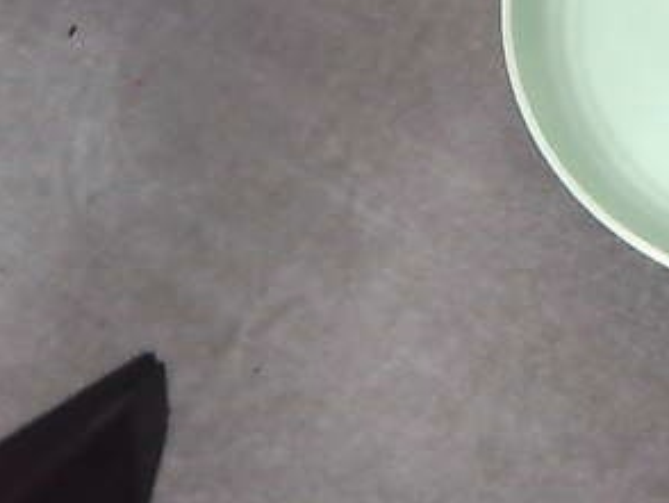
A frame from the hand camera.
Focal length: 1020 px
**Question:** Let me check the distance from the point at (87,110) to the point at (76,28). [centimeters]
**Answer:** ~3.9 centimeters

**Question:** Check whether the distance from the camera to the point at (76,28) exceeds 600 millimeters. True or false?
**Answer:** false

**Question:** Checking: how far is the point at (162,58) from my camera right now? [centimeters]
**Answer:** ~40.5 centimeters

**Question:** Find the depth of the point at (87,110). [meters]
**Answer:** ~0.413 meters

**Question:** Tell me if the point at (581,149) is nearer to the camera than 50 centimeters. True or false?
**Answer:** true

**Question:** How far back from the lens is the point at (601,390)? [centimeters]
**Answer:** ~30.8 centimeters

